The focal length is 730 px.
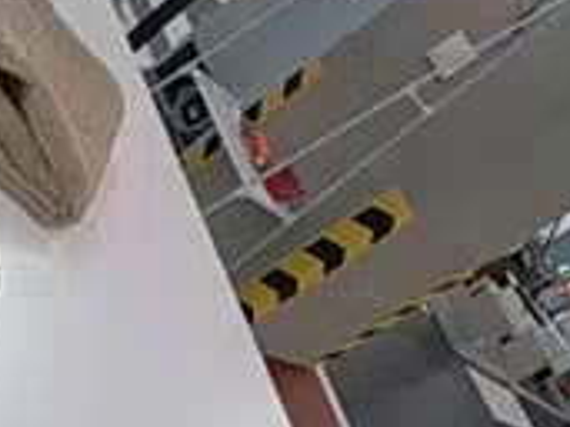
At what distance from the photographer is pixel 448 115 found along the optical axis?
229.8 centimetres

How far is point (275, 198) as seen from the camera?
2307 mm

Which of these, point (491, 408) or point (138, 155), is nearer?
point (138, 155)

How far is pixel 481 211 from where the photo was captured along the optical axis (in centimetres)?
251.3

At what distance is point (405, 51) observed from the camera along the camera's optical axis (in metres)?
2.48

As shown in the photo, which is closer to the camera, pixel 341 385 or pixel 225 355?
pixel 225 355

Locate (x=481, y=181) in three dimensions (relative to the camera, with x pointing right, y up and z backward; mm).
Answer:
(614, 95, -2340)

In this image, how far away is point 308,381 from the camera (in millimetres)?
3126

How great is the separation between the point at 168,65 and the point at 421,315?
4.10m

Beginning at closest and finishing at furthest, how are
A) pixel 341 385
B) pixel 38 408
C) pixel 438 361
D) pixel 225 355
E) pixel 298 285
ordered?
1. pixel 38 408
2. pixel 225 355
3. pixel 298 285
4. pixel 341 385
5. pixel 438 361

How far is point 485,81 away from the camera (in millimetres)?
2279

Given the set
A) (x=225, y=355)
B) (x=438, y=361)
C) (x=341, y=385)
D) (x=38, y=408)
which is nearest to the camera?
(x=38, y=408)

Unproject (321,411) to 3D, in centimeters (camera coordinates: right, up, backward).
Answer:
(15.1, -84.7, -304.7)

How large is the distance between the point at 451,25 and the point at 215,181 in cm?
96.7

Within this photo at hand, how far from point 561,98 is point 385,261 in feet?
2.51

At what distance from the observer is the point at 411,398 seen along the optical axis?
14.471ft

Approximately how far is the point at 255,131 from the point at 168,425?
2.00m

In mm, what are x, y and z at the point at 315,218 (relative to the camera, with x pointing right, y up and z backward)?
(92, -20, -2394)

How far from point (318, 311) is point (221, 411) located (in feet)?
7.16

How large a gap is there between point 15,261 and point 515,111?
2.01 m

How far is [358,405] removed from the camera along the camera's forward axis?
351.1cm

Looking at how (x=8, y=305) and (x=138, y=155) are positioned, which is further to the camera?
(x=138, y=155)

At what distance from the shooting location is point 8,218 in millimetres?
436
